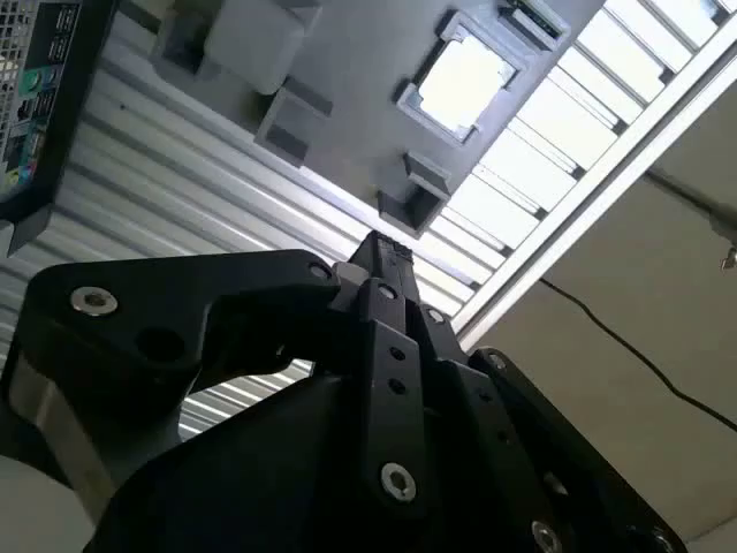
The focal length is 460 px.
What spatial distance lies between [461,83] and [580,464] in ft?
0.825

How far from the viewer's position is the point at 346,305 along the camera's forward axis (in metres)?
0.111

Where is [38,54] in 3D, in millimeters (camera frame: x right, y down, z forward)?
(-179, -120, 245)

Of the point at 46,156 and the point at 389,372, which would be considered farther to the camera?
the point at 46,156

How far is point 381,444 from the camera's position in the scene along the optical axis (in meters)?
0.068

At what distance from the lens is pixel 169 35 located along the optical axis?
248 millimetres

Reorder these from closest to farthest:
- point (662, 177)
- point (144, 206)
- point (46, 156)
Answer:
point (46, 156) → point (144, 206) → point (662, 177)

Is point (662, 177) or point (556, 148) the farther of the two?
point (662, 177)

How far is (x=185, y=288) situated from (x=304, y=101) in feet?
0.693

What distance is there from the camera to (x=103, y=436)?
65 millimetres

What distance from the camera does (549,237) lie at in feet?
1.208

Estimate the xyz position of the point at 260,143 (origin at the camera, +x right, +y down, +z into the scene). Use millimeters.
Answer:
(-65, -81, 277)

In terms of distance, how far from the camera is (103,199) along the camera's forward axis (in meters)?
0.340

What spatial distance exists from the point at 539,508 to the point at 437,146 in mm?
279

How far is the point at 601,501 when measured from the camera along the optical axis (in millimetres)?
79

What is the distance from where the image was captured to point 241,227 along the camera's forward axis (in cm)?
35.6

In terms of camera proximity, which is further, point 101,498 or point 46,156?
point 46,156

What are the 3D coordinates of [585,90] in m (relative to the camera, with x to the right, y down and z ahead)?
(0.148, -0.126, 0.307)

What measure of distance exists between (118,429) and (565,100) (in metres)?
0.331

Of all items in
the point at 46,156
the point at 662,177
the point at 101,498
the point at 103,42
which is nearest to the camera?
the point at 101,498

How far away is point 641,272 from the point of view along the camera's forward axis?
619 millimetres

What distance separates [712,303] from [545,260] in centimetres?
44.3

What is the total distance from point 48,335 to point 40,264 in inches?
14.80
